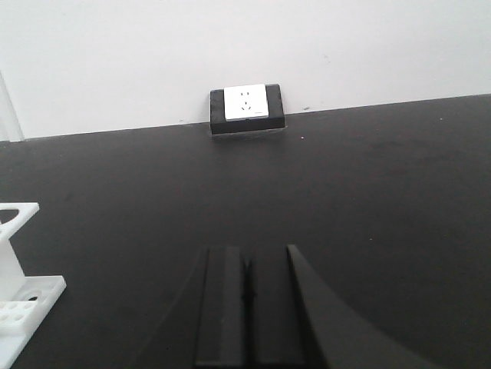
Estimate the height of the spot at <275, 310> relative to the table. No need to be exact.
7 in.
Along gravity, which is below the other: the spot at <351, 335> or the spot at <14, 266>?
The spot at <14, 266>.
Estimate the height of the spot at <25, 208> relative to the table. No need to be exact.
4 in.
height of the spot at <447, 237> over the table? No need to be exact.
0 in.
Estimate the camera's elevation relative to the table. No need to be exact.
10 in.
